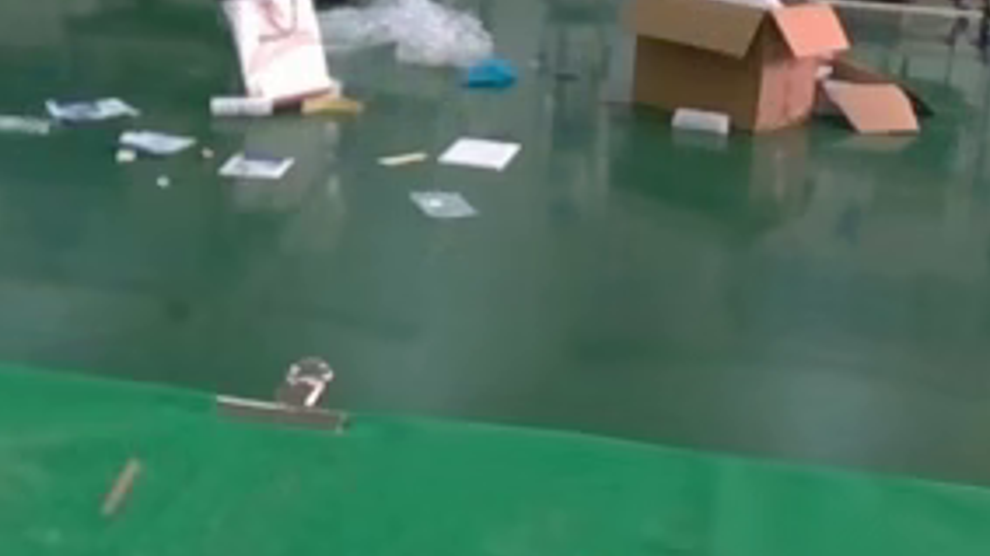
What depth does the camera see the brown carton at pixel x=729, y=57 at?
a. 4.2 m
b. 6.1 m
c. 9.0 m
a.
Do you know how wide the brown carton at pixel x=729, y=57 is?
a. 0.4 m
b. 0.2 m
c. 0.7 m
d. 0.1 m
a.
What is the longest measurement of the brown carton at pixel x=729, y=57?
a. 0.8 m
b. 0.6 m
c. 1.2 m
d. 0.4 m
b.
